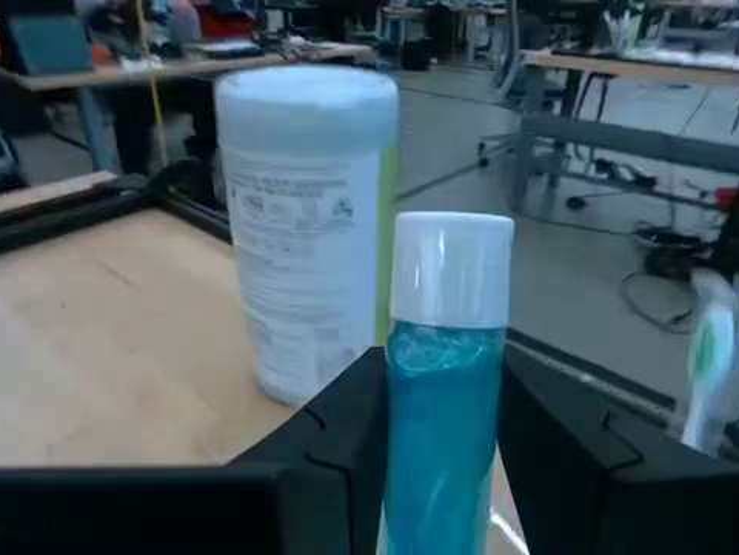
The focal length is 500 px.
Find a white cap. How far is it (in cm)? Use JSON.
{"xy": [451, 267], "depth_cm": 9.0}
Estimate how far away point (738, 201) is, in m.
1.920
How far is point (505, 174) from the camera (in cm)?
323.6
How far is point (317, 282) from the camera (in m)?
0.297
